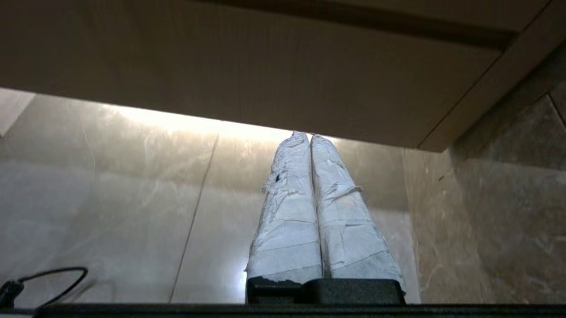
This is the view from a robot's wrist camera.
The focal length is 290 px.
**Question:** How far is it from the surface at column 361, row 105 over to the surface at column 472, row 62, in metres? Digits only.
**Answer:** 0.181

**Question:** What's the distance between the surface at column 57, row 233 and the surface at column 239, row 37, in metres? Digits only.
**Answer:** 0.667

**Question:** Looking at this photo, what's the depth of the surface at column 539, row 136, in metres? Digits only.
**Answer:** 0.425

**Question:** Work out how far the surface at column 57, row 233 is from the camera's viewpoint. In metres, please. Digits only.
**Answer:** 0.690

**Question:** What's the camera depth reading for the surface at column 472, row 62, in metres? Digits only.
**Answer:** 0.430

